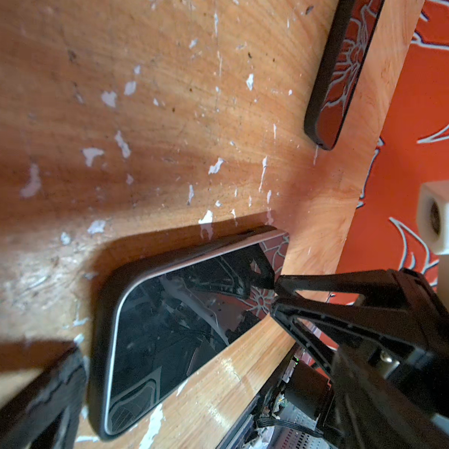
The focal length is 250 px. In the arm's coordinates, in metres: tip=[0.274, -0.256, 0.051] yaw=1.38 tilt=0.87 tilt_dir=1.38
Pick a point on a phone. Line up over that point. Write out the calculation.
Phone: pixel (182, 300)
Where the gripper would land: (157, 324)
Gap right in the image ~ 0.015 m
Gap up in the image ~ 0.001 m
Image right, in the arm's axes = (cos(yaw), sin(yaw)) = (cos(1.38), sin(1.38)) = (0.190, 0.982)
Image up, in the arm's axes = (-sin(yaw), cos(yaw)) = (-0.982, 0.190)
Move = gap right * image right + gap up * image up = 0.015 * (0.190, 0.982) + 0.001 * (-0.982, 0.190) = (0.002, 0.015) m
Target = tip + move = (0.274, -0.256) + (0.002, 0.015) = (0.276, -0.241) m
Length of the move = sqrt(0.002**2 + 0.015**2) = 0.015 m
Lined up already (within 0.02 m)? 0.015 < 0.02, so yes
